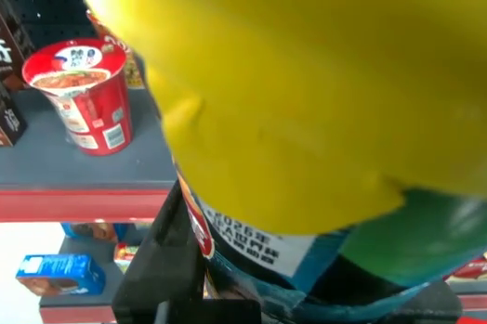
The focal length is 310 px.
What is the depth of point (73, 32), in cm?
47.2
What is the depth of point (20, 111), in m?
0.404
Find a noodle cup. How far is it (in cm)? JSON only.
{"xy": [72, 70], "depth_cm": 29.7}
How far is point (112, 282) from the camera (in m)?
0.662
